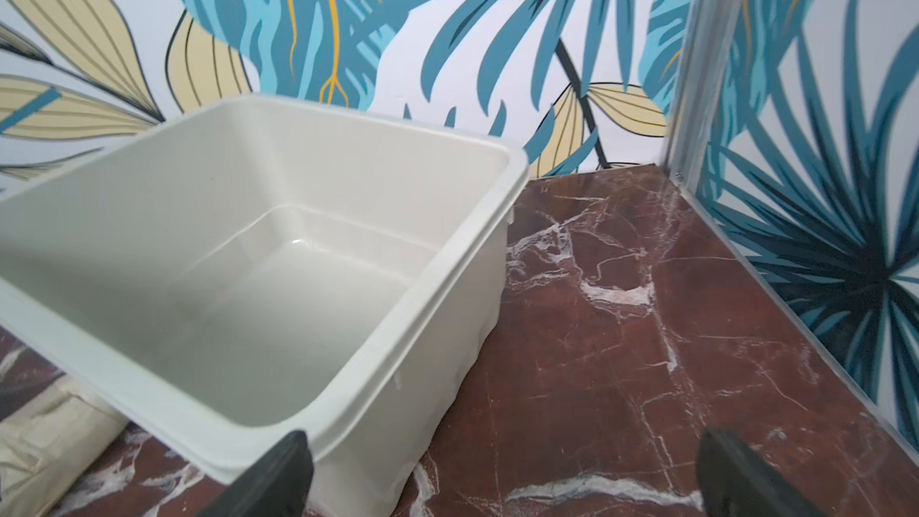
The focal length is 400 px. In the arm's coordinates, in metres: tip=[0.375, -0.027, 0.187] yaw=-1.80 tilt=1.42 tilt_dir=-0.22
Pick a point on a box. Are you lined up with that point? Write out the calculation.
Box: at (417, 383)
Going straight down, the gripper lands: below the picture
Error right in the picture ≈ -0.053 m
Error up in the picture ≈ 0.076 m
Picture right, in the arm's axes = (cos(yaw), sin(yaw)) = (cos(-1.80), sin(-1.80)) = (-0.227, -0.974)
Picture up, in the arm's axes = (-sin(yaw), cos(yaw)) = (0.974, -0.227)
Move = error right * picture right + error up * picture up = -0.053 * (-0.227, -0.974) + 0.076 * (0.974, -0.227) = (0.086, 0.034) m
Goal = tip + move = (0.375, -0.027) + (0.086, 0.034) = (0.461, 0.007) m
Distance to move = sqrt(0.086^2 + 0.034^2) = 0.092 m
Lined up (within 0.02 m)? 0.092 >= 0.02, so no
